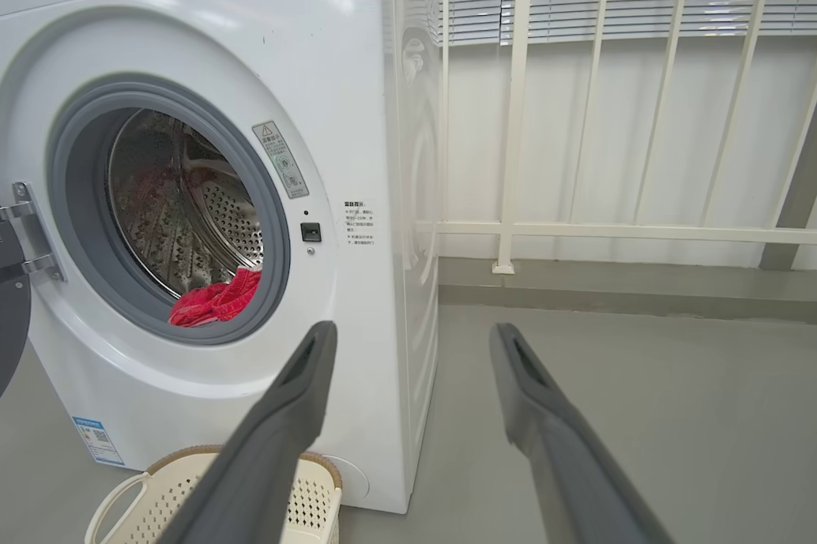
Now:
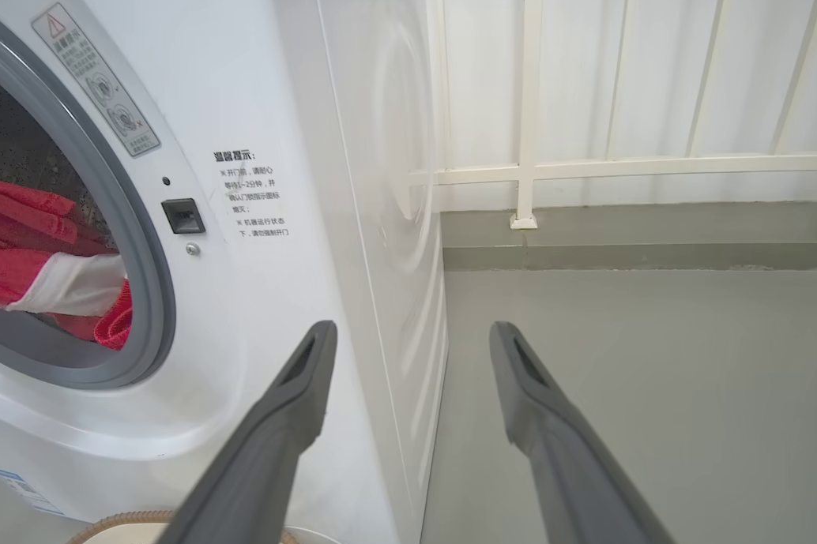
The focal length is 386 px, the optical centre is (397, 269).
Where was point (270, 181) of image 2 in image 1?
[370, 217]
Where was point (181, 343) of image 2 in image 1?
[282, 310]
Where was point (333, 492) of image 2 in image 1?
[365, 418]
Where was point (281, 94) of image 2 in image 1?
[384, 179]
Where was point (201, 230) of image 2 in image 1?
[318, 240]
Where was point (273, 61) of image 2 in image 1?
[383, 166]
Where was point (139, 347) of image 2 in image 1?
[252, 312]
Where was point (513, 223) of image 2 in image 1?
[495, 268]
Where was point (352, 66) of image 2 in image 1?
[407, 162]
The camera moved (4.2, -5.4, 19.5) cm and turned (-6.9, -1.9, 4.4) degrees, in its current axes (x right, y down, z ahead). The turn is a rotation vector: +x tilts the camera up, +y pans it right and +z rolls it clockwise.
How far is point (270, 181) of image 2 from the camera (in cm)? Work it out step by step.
Same point in image 1: (370, 217)
Lens distortion: small
Corrected for the turn = (370, 217) rotated by (6.9, 1.9, -4.4) degrees = (377, 171)
Disparity in x = 377 − 270 = 107 px
Pixels from centre = 377 − 397 = -20 px
Depth = (focal length × move right − pixels from centre × move ahead) ÷ disparity = (386 × 4.2 − (-20) × 19.5) ÷ 107 = (1621.2 − (-390)) ÷ 107 = 2011.2 ÷ 107 = 18.8 cm
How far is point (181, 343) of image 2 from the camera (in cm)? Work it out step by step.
Same point in image 1: (282, 310)
Lens distortion: small
Corrected for the turn = (282, 310) rotated by (6.9, 1.9, -4.4) degrees = (298, 271)
Disparity in x = 298 − 181 = 117 px
Pixels from centre = 298 − 397 = -99 px
Depth = (focal length × move right − pixels from centre × move ahead) ÷ disparity = (386 × 4.2 − (-99) × 19.5) ÷ 117 = (1621.2 − (-1930.5)) ÷ 117 = 3551.7 ÷ 117 = 30.4 cm
